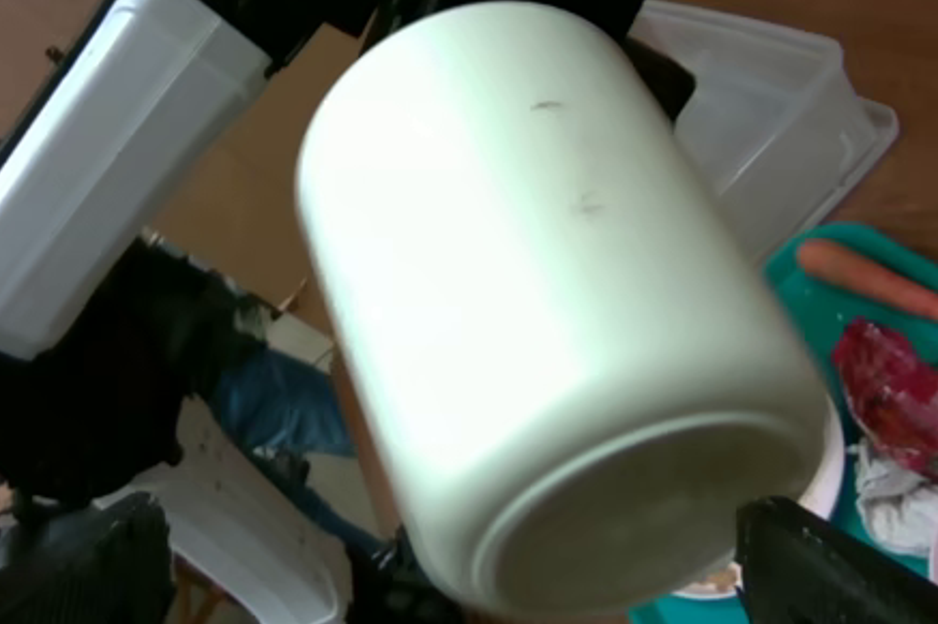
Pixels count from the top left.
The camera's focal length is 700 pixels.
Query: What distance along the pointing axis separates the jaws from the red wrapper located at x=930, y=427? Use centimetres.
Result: 25.2cm
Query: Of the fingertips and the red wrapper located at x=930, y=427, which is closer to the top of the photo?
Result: the red wrapper located at x=930, y=427
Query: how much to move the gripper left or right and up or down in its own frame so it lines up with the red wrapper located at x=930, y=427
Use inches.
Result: right by 10.6in, down by 6.7in
